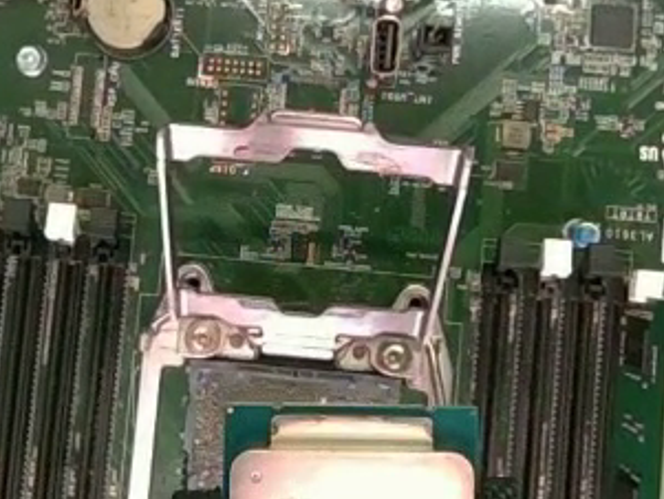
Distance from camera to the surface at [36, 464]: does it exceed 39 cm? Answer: No.
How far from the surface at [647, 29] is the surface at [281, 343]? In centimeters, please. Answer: 12.1 cm.
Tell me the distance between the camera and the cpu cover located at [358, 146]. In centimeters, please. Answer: 21.6 cm.
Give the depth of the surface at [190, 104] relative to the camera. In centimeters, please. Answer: 21.8 cm.
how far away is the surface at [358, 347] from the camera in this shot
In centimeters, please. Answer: 21.4 cm.
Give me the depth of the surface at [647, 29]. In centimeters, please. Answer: 22.1 cm.
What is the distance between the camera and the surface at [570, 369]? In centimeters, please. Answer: 21.6 cm.
